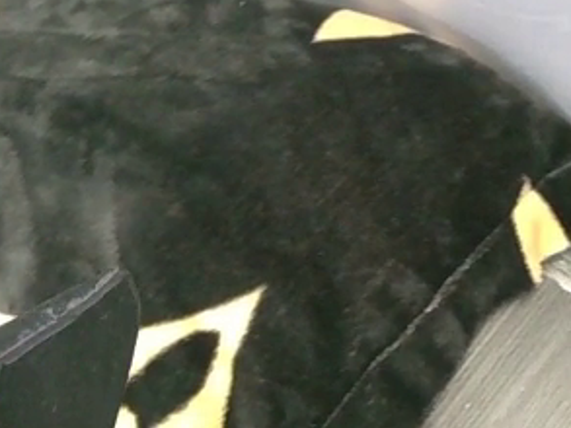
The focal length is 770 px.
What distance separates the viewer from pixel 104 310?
0.138m

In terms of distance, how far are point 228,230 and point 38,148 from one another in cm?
9.7

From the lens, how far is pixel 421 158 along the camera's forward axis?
364mm

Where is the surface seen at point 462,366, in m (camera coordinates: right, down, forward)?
(0.093, 0.080, 0.395)

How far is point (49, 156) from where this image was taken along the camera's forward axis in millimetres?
363

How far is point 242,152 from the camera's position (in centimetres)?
35.9

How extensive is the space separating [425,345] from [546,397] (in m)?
0.068

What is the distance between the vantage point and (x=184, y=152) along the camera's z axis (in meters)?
0.358

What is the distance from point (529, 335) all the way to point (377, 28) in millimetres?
181

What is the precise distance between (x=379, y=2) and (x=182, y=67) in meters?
0.149

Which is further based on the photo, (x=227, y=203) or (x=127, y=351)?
(x=227, y=203)

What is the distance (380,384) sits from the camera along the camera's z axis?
0.367m

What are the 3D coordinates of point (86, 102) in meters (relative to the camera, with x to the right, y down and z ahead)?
(-0.092, -0.053, 0.369)

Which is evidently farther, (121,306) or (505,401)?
(505,401)

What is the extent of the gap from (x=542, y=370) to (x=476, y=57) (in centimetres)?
17.6

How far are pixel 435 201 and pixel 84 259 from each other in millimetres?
163

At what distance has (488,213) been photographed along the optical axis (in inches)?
14.64

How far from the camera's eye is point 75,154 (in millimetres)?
361

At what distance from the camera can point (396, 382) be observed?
36.9cm

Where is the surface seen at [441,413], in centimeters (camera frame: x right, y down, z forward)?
(8.0, 10.3, 38.9)
